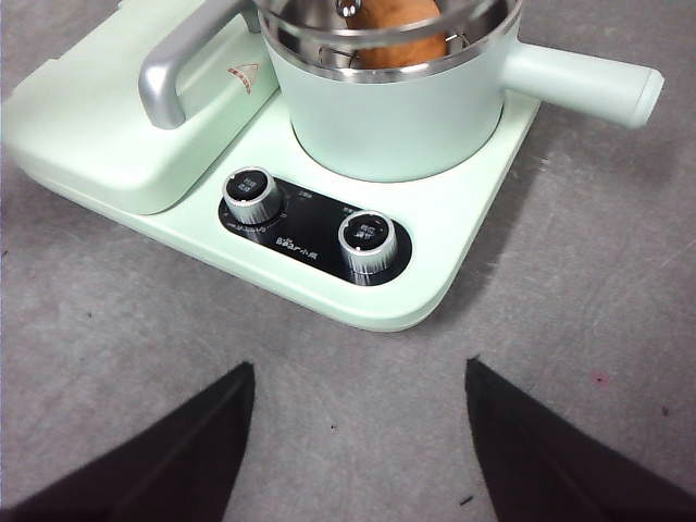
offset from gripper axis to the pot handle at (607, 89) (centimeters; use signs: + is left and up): -13, 6
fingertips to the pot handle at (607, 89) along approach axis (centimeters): 17
